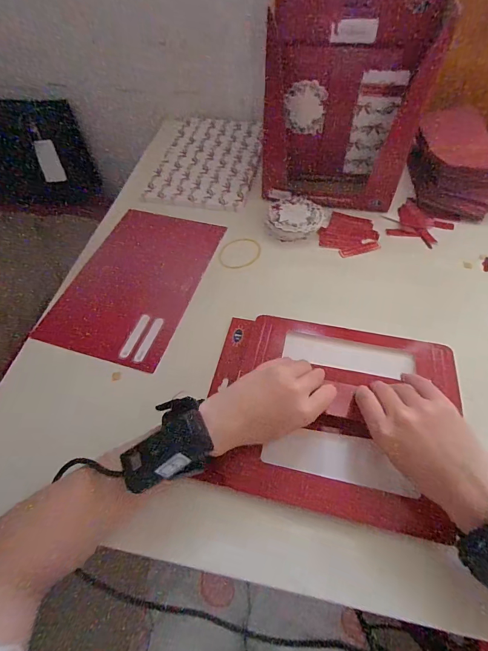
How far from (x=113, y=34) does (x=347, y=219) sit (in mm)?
462

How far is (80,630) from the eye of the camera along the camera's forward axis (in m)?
0.29

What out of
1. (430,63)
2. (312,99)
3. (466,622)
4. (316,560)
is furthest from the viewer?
(430,63)

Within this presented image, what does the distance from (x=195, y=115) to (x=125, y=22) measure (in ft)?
0.60

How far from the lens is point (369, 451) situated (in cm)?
32.3

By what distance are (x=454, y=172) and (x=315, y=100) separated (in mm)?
228

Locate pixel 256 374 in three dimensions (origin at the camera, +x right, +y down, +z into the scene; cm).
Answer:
(1.1, 4.4, 31.9)

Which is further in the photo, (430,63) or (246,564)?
(430,63)

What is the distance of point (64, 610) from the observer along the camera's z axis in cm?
28.7

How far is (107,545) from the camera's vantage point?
0.31m

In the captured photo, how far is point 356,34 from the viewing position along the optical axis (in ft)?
1.42

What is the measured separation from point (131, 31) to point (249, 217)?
13.89 inches

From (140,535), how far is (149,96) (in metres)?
0.69

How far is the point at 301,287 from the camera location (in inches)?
18.72

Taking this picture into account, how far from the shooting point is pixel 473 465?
264 millimetres

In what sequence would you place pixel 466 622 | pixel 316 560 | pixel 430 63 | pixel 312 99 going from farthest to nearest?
pixel 430 63 > pixel 312 99 > pixel 316 560 > pixel 466 622

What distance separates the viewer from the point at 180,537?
13.18 inches

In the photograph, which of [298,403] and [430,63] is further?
[430,63]

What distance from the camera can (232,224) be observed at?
53.1 centimetres

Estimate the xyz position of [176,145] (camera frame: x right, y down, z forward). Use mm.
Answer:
(-124, -331, 642)

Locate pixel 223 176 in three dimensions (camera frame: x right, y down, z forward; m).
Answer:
(-0.035, -0.256, 0.598)

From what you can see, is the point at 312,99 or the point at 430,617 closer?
the point at 430,617

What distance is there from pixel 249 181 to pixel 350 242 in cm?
20.9
